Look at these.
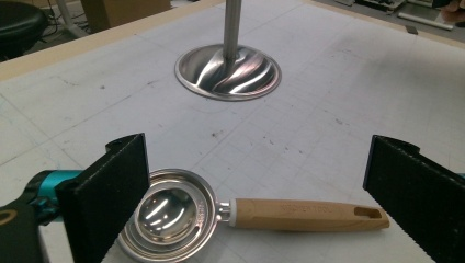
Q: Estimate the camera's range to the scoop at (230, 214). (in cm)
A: 16.5
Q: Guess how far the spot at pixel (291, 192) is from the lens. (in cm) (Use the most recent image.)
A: 19.9
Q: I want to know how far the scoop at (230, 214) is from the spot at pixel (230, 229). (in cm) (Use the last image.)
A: 1.5
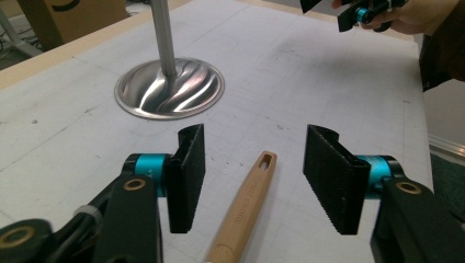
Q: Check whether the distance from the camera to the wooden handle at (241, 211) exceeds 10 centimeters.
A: Yes
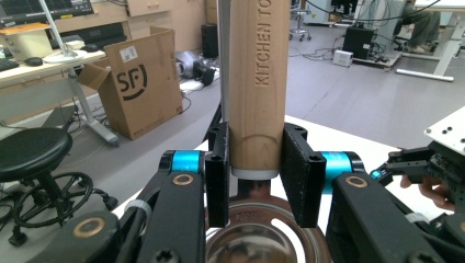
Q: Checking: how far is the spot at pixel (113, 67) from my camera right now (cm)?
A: 142.3
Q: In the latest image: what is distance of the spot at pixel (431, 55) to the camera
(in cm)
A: 330.2
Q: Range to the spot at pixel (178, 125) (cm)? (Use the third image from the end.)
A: 24.6
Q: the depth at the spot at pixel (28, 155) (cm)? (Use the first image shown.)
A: 20.3
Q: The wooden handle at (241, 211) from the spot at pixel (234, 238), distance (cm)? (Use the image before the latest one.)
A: 2.2
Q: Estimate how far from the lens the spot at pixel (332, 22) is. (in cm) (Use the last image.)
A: 444.9
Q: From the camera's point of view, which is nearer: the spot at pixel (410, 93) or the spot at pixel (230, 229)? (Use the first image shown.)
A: spot at pixel (230, 229)
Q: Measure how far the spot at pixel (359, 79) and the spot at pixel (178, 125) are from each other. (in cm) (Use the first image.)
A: 27.2
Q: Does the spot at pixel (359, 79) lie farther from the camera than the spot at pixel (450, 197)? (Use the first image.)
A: Yes
